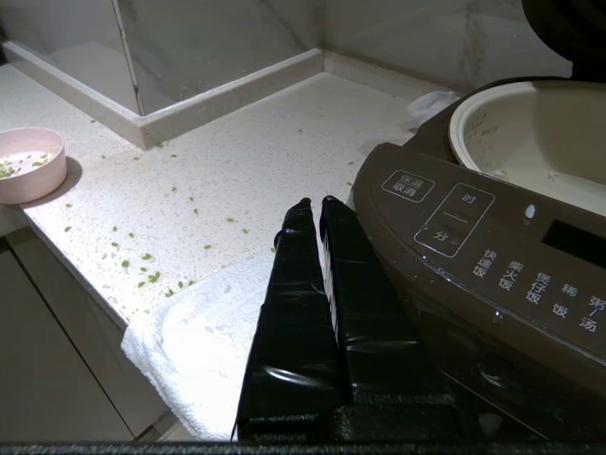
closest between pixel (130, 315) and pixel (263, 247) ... pixel (130, 315)
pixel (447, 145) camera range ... 12 inches
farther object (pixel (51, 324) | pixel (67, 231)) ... pixel (51, 324)
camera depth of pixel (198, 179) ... 21 inches
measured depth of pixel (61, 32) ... 23 inches
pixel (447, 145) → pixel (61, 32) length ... 23 inches
